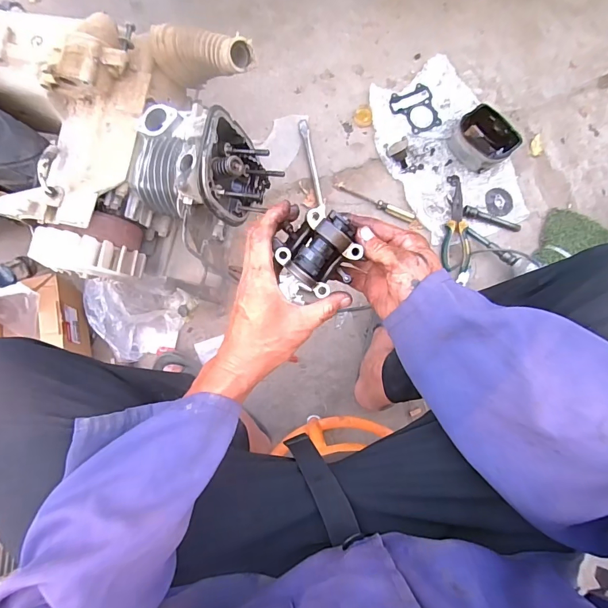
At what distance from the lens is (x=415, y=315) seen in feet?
1.162

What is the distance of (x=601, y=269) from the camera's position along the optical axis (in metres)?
0.358

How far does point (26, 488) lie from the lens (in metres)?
0.321

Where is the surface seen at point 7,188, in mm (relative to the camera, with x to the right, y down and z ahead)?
(-383, -149, 503)

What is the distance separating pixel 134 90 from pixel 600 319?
21.67 inches

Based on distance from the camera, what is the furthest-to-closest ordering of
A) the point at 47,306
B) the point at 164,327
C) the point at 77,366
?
the point at 164,327
the point at 47,306
the point at 77,366

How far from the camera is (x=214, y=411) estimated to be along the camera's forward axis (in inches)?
13.48

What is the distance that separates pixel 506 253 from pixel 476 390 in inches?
20.25

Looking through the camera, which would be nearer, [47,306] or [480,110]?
[47,306]

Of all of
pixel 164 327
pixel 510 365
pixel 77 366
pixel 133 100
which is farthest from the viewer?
pixel 164 327

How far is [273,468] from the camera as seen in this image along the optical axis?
42.4cm

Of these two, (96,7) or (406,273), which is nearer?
(406,273)

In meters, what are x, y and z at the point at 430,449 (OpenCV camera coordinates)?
(0.132, 0.151, 0.407)

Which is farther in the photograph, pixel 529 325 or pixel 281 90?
pixel 281 90

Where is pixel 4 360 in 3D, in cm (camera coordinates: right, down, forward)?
(-25.2, 4.8, 32.9)

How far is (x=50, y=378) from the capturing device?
344 mm

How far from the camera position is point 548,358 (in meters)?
0.336

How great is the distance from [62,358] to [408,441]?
36.1 cm

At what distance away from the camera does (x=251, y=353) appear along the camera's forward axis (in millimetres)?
360

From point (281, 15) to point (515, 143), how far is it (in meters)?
0.537

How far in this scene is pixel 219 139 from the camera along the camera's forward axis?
422mm

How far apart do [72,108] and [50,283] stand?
0.969ft

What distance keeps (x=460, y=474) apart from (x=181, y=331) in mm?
554
